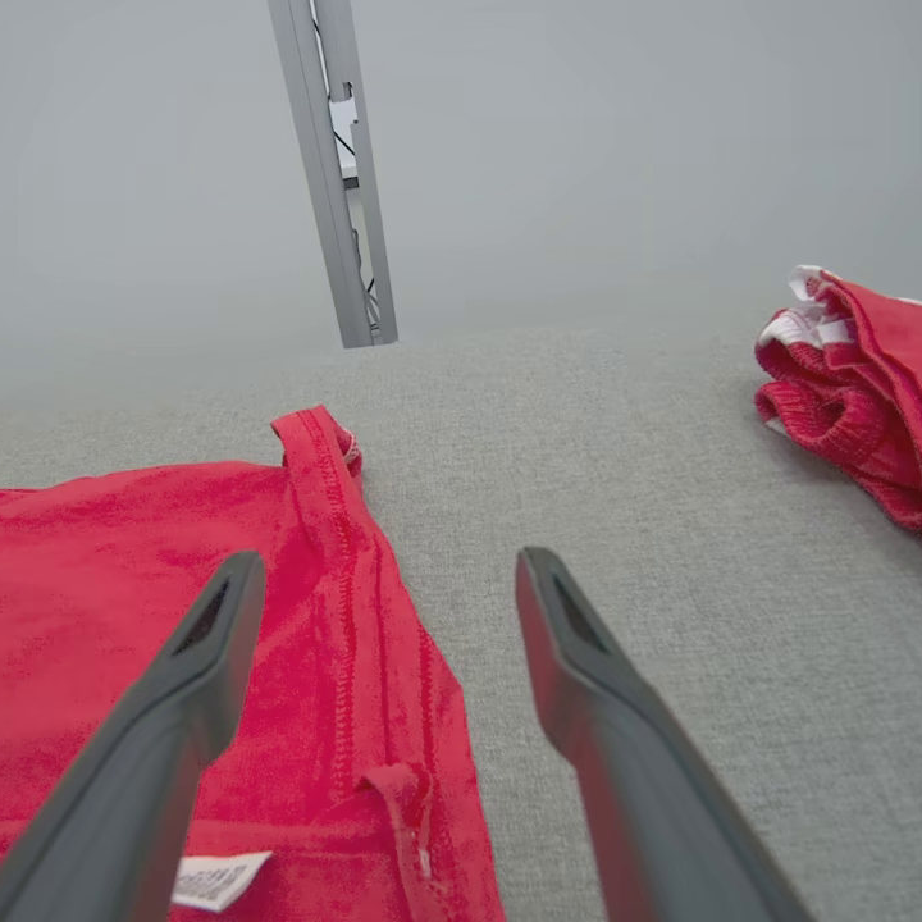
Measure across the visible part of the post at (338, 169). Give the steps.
Real size ≈ 7.2 cm
Edge pixels: (306, 176), (372, 163)
Apparent size = √((372 - 306)² + (176 - 163)²) = 67 px
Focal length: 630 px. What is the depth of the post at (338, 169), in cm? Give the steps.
Distance from the camera = focal length · real size / apparent size = 630 · 7.2 / 67 = 67.7 cm
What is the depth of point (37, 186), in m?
0.686
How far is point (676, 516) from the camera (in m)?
0.250
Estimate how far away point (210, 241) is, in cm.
71.3
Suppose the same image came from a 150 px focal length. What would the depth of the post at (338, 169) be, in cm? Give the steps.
Distance from the camera = focal length · real size / apparent size = 150 · 7.2 / 67 = 16.1 cm
